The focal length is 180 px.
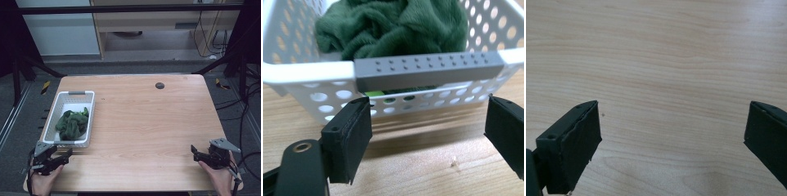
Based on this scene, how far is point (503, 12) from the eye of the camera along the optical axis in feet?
0.449

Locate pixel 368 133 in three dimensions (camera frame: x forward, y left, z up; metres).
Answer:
(0.096, 0.013, -0.019)

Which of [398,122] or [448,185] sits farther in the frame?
[398,122]

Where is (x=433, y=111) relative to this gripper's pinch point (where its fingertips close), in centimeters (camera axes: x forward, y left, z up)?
(4.8, -1.6, -0.5)

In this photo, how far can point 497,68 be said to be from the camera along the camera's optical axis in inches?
3.72

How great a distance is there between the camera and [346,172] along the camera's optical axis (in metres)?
0.071

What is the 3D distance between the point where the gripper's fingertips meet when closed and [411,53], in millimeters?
40

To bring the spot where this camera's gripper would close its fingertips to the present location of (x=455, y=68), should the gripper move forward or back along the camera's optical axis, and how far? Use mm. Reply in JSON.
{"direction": "back", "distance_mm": 24}

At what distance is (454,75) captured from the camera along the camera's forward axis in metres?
0.092

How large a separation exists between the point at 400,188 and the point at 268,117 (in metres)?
0.120

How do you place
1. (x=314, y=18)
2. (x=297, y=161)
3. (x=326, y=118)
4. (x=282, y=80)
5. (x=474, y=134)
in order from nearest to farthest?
(x=297, y=161) < (x=282, y=80) < (x=326, y=118) < (x=474, y=134) < (x=314, y=18)

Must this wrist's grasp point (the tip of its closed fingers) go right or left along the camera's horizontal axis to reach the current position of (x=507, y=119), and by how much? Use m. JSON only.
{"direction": "right", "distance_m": 0.032}

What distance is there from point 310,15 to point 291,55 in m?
0.077

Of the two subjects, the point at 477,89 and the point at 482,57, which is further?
the point at 477,89

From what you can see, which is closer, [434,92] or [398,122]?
[434,92]

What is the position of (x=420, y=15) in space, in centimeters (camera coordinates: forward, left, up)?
(11.2, -1.8, 5.3)

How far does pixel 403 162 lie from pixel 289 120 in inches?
3.87

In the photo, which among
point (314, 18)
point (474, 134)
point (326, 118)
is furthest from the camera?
point (314, 18)

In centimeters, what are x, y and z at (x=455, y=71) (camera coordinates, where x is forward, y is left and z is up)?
(9.0, -3.3, 1.4)

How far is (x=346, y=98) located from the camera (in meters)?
0.095

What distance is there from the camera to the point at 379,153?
0.139 m

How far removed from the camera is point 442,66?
88mm

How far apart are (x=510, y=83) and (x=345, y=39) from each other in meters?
0.175

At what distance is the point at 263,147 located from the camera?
5.50 inches

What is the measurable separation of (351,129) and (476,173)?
0.109 metres

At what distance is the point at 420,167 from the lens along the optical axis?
133 mm
